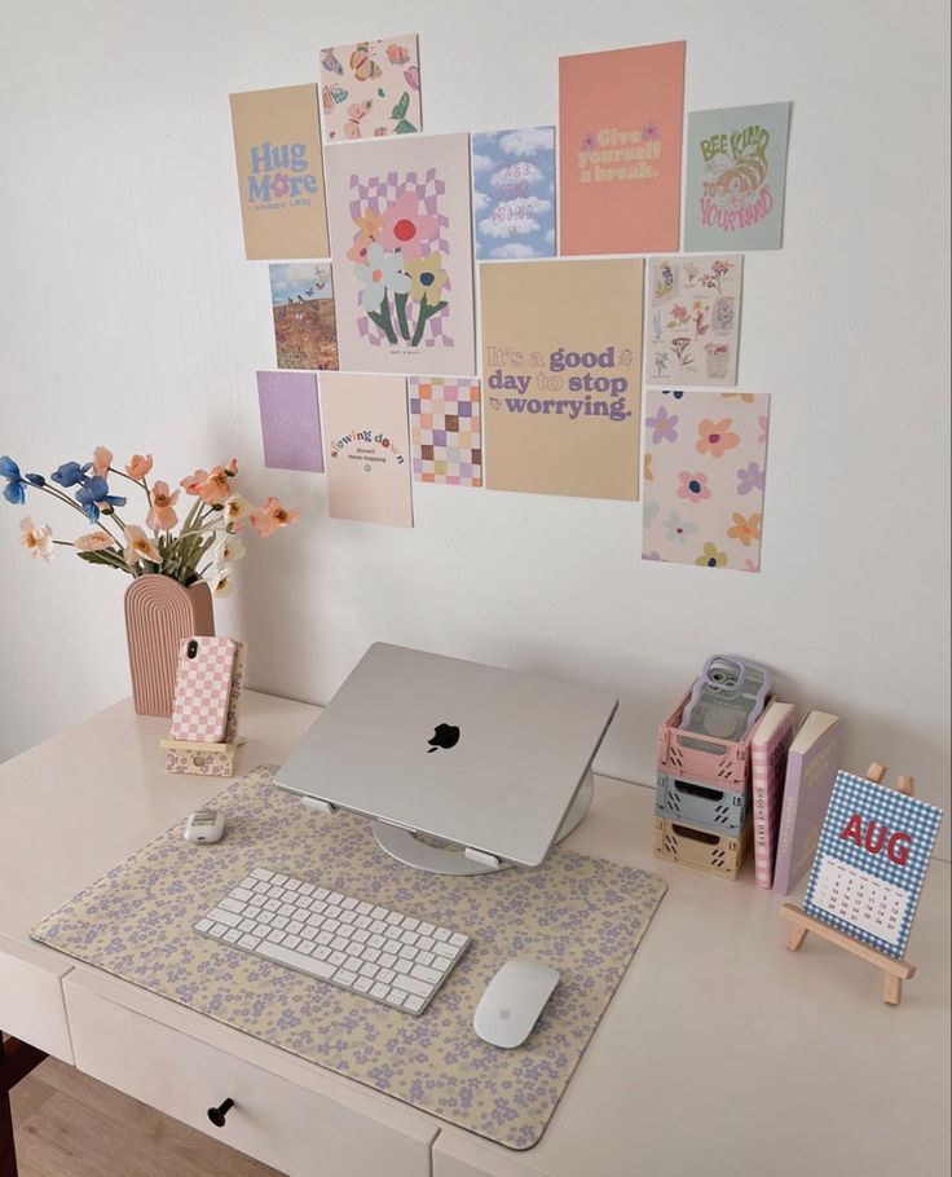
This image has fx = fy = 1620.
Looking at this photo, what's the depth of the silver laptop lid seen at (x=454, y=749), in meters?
1.77 m.

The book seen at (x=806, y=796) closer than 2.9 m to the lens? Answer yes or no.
Yes.

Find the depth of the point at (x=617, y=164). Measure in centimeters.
170 cm.

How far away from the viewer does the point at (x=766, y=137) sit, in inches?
63 in.

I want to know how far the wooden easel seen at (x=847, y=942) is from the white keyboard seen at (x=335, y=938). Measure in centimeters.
50 cm.

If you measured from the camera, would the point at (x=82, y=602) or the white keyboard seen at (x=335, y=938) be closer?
The white keyboard seen at (x=335, y=938).

